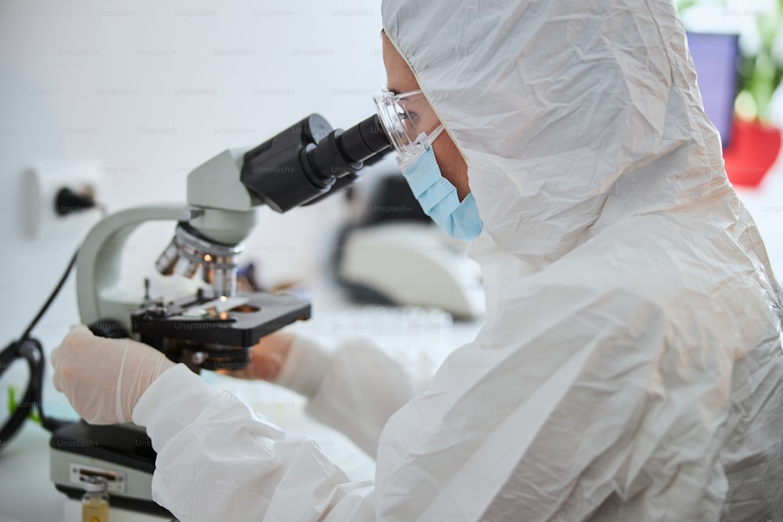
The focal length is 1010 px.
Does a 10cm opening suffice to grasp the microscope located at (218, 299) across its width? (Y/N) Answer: N.
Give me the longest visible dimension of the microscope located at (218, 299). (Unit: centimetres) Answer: 40.4cm.
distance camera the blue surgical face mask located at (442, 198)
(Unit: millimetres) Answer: 889mm.
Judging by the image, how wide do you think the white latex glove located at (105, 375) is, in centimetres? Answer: 10.4cm.
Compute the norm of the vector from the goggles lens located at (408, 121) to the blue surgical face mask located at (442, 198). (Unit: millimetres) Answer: 77mm.
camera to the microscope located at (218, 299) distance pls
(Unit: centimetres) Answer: 94.4cm.
